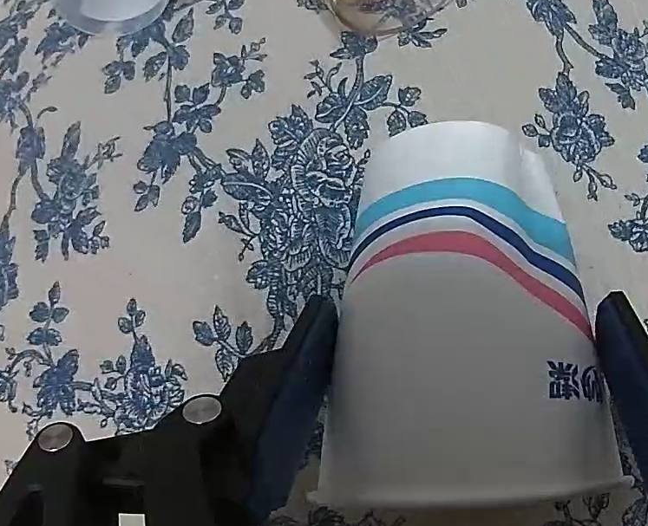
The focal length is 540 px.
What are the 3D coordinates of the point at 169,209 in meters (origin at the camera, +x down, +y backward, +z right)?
(-0.017, -0.186, -0.056)

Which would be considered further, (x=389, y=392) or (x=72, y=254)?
(x=72, y=254)

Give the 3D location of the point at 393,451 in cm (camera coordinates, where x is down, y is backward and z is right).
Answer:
(3.4, -9.1, 1.1)

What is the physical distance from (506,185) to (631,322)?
42 mm

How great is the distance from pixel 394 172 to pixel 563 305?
1.95 inches

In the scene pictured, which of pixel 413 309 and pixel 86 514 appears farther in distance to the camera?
pixel 413 309

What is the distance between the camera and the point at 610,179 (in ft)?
0.53

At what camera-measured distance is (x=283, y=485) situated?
0.275ft

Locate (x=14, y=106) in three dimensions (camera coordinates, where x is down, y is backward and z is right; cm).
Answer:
(-6.5, -22.1, -15.6)

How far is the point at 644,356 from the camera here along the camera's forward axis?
0.275ft

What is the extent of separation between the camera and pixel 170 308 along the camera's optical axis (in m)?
0.17

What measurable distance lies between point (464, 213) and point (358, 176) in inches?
2.93

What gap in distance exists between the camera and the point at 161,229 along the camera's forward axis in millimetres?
184

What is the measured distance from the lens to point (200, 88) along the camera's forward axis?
0.657ft

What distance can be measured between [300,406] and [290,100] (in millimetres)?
129

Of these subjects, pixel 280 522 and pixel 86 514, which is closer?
pixel 86 514

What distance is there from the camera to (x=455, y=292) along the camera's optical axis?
3.96 inches

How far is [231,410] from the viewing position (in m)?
0.09

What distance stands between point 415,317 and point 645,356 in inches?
1.74

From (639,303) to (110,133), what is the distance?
0.20 metres

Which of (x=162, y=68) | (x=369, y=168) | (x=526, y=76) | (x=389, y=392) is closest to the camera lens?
(x=389, y=392)

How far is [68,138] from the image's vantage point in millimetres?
207

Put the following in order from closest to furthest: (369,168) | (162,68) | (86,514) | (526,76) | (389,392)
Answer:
1. (86,514)
2. (389,392)
3. (369,168)
4. (526,76)
5. (162,68)
